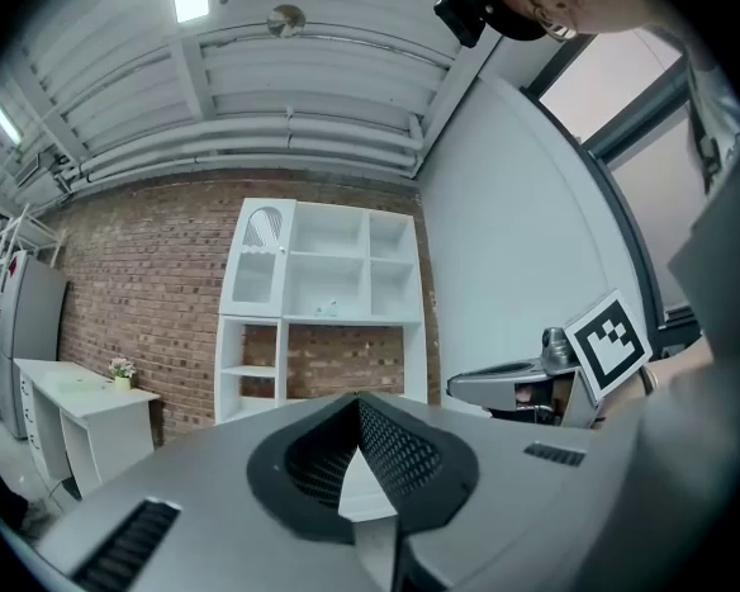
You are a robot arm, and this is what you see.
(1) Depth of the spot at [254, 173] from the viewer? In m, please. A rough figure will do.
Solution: Roughly 1.27m.
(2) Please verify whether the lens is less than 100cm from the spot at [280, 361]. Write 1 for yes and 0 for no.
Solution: 1
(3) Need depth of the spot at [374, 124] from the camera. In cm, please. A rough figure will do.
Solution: 134cm or so.
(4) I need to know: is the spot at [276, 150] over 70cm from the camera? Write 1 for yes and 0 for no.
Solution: 1
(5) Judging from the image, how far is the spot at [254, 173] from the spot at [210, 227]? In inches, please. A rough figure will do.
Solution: roughly 23in
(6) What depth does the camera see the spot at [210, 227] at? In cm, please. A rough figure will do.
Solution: The spot at [210, 227] sits about 107cm away.
